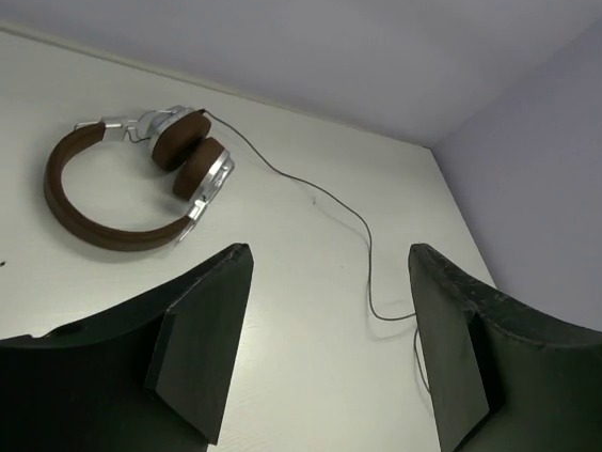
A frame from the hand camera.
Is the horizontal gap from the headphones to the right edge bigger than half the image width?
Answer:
yes
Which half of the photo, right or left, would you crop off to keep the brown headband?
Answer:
right
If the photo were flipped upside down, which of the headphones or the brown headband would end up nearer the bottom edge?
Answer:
the headphones
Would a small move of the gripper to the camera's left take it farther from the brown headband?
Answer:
no
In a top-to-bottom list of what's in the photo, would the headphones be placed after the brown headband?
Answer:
no
